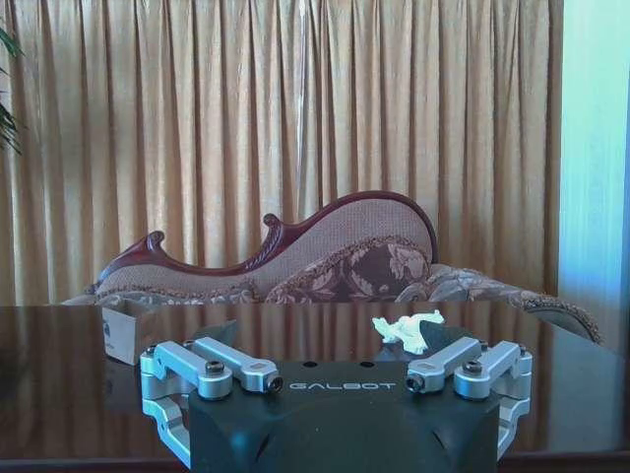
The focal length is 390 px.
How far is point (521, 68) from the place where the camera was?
2.409 metres

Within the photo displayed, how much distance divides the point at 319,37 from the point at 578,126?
1.506m

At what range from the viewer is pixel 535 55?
94.10 inches

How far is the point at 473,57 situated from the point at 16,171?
9.481ft

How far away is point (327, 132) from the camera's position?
93.94 inches

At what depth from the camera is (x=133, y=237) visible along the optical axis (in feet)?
7.765

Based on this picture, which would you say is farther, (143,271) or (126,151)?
(126,151)

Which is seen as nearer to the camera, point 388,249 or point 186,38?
point 388,249

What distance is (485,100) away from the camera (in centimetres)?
238.5

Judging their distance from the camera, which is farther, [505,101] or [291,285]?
[505,101]

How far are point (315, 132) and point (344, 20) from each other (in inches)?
27.97

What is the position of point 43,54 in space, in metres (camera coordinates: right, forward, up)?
(-1.588, 2.264, 1.093)

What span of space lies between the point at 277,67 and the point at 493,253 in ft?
5.784

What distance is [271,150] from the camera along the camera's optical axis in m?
2.332

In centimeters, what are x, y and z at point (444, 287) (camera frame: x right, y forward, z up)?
(41.3, 118.9, -15.1)

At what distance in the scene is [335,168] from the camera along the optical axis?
2.410 m

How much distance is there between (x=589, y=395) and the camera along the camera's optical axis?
1.130 feet

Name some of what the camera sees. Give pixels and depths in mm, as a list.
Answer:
- scrap (409, 329): 463 mm
- carton (119, 336): 426 mm
